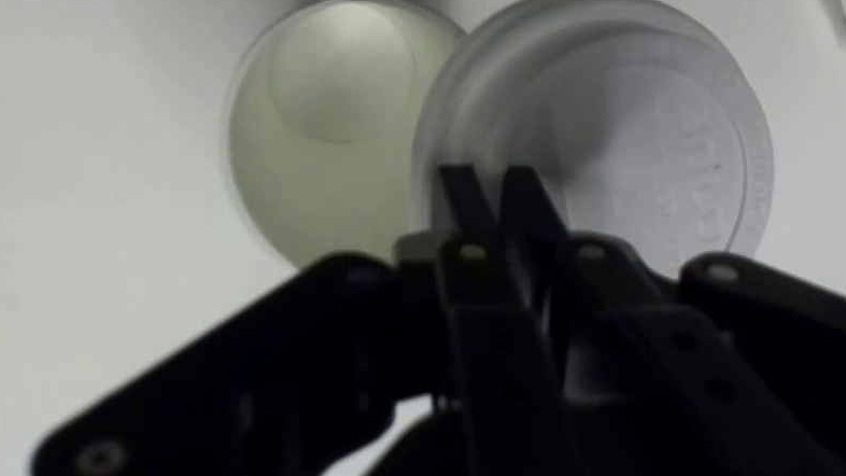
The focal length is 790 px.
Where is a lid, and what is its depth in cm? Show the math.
Location: (589, 91)
Edge pixels: (431, 93), (771, 157)
Span in pixels = √((771 − 431)² + (157 − 93)²) = 346 px
True span ≈ 7.7 cm
Distance = focal length × true span ÷ span in pixels = 790 × 7.7 ÷ 346 = 17.6 cm
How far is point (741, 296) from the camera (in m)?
0.114
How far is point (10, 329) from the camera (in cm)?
35.5
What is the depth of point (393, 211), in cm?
24.5
